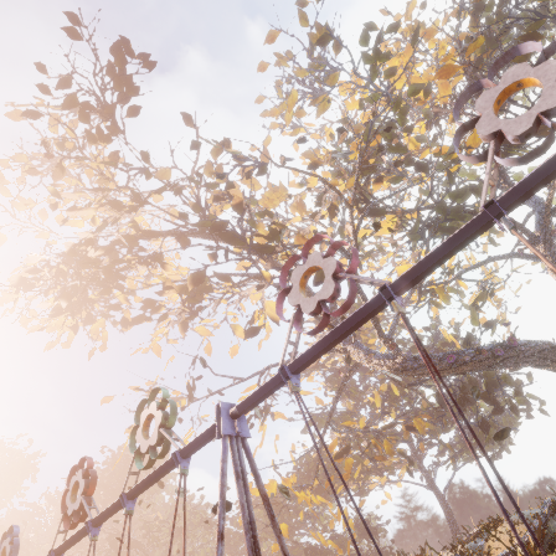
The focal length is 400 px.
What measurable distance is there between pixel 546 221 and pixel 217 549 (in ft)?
67.2

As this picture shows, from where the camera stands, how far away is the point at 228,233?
14.5 m

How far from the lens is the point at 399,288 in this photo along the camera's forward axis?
11.7 ft

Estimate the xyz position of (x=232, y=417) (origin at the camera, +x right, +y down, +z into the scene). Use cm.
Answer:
(-53, 167, 461)

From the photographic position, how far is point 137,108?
16.8 metres

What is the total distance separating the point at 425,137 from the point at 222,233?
10.5m

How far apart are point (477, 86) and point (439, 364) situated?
12.4 meters

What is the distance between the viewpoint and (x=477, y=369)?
1413 cm

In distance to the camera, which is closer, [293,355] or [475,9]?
[293,355]

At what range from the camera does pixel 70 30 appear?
48.0 ft

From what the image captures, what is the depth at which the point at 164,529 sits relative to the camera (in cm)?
4936

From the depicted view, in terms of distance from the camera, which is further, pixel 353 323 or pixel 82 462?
pixel 82 462

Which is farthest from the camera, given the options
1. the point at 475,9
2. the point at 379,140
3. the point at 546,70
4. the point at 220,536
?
the point at 475,9

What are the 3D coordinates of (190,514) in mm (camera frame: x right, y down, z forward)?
(-10630, 29087, 47057)

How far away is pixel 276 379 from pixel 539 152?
3.18 metres

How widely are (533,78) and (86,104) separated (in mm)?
15925

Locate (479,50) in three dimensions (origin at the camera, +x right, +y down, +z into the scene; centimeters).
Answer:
(1148, -1278, 2304)

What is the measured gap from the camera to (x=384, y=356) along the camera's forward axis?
15.9 metres

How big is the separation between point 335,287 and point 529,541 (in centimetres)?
899

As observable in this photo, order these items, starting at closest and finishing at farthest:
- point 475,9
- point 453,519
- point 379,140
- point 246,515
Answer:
point 246,515 → point 379,140 → point 475,9 → point 453,519

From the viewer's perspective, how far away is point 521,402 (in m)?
20.2

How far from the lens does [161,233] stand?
20375mm

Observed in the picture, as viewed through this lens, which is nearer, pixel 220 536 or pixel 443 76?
pixel 220 536
